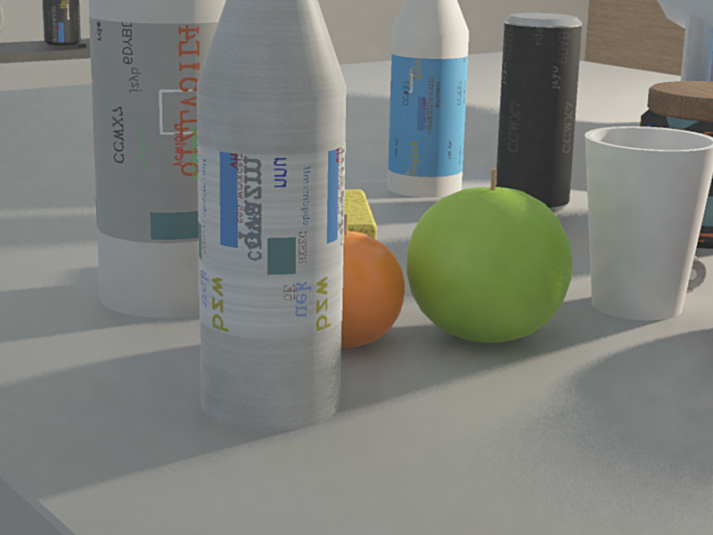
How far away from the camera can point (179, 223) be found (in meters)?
0.645

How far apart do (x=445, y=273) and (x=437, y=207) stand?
0.038m

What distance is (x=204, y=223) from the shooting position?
514 mm

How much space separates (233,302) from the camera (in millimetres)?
511

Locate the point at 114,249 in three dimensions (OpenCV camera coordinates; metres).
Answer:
(-0.125, -0.009, 0.656)

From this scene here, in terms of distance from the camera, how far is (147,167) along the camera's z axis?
2.085 ft

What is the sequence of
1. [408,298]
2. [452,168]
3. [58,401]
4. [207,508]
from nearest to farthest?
1. [207,508]
2. [58,401]
3. [408,298]
4. [452,168]

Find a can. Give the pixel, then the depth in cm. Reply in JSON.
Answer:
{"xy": [538, 105], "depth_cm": 86.6}

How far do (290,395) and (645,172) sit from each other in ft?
0.764

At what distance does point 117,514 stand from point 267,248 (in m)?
0.118

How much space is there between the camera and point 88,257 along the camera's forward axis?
2.501 ft

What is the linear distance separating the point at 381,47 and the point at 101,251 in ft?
12.044

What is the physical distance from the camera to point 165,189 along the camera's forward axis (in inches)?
25.15

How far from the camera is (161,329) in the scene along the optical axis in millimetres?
641

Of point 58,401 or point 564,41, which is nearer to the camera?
point 58,401

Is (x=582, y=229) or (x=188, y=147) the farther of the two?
(x=582, y=229)

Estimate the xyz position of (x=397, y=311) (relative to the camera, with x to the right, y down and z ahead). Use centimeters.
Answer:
(2.0, 2.1, 61.1)

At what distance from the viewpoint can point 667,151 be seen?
2.085 feet
